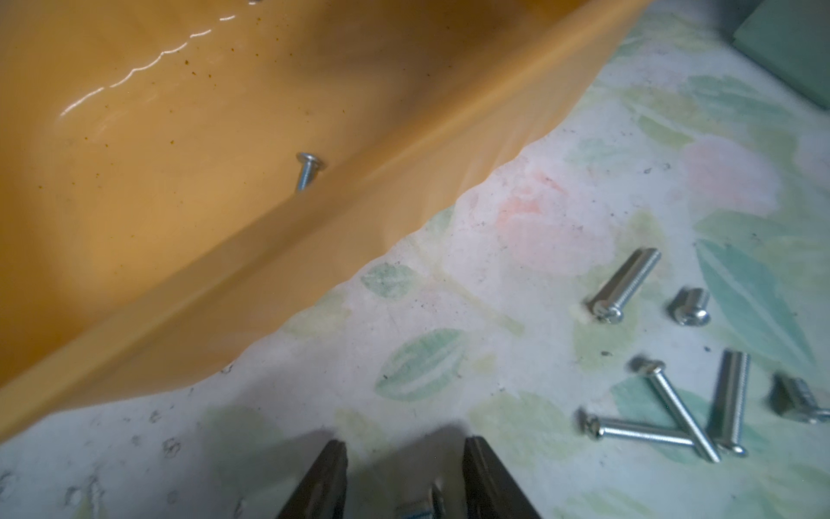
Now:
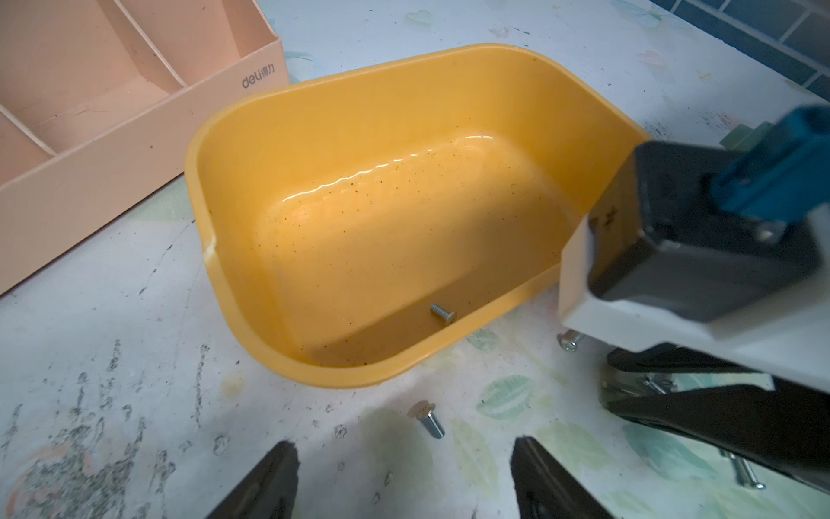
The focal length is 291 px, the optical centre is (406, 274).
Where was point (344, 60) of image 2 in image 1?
out of view
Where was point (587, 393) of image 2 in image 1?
[555, 342]
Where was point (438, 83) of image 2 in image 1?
out of view
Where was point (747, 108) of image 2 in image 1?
out of view
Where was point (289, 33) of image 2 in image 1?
out of view
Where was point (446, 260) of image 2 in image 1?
[332, 163]
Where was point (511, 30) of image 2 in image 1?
out of view
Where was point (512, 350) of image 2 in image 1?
[436, 291]
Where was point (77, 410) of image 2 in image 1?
out of view
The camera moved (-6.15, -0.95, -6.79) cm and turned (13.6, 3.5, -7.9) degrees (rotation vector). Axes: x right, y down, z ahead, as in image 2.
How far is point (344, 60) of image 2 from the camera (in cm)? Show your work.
Match in image 1: out of view, so can't triangulate
Estimated depth ≈ 30.4 cm
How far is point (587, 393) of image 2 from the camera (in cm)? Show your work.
Match in image 1: (555, 342)
Lens distortion: small, but non-square pixels can throw off triangulation
Estimated depth ≈ 16.7 cm
